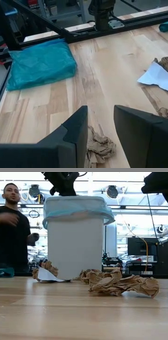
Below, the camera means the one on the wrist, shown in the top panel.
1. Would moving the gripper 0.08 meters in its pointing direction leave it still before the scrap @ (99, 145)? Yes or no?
yes
